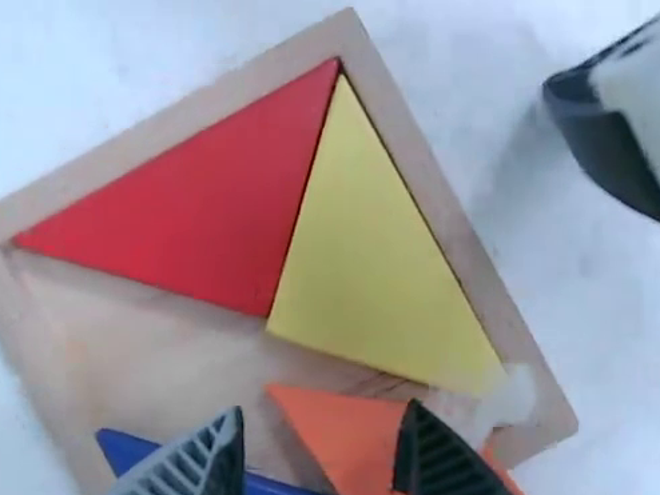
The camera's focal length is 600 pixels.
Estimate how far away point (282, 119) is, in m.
0.16
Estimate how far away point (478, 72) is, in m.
0.17
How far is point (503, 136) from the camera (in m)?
0.16
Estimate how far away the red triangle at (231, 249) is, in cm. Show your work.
True size ≈ 5.0 cm
Opposite edges: (174, 148), (267, 313)
Size in the image = sqrt((267 - 174)^2 + (313 - 148)^2) = 189 px
Depth = focal length * true size / size in the image = 600 * 5.0 / 189 = 15.9 cm
